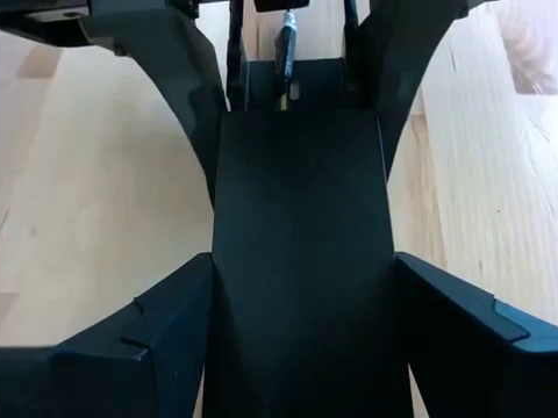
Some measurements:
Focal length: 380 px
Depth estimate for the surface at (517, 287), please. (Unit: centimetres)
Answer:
14.3 cm
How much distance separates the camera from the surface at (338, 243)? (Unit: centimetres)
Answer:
9.1 cm
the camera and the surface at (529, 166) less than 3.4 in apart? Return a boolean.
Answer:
False
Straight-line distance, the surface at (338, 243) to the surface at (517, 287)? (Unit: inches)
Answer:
3.7 in
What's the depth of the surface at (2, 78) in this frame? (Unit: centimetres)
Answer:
18.9 cm
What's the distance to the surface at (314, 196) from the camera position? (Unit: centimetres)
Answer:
9.6 cm
